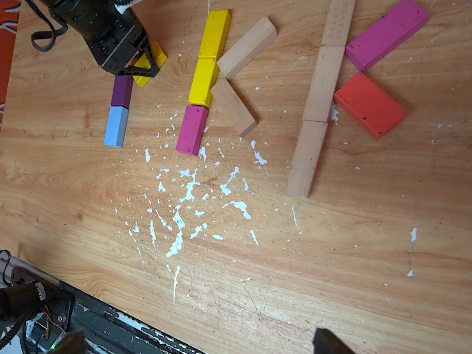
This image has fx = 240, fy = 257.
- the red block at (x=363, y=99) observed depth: 24 centimetres
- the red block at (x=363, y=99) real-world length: 6 centimetres
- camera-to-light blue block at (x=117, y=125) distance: 40 centimetres
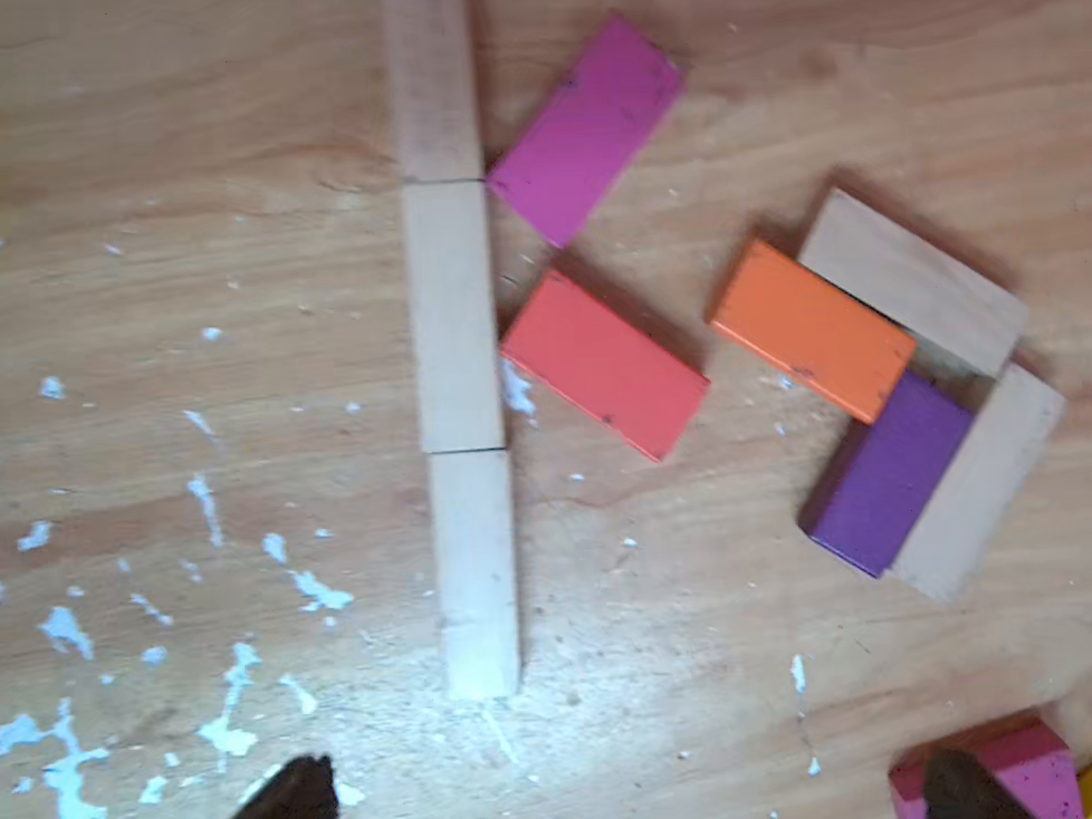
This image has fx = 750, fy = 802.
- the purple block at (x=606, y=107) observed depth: 22 centimetres
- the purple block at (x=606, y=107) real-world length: 6 centimetres
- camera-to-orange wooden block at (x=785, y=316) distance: 23 centimetres
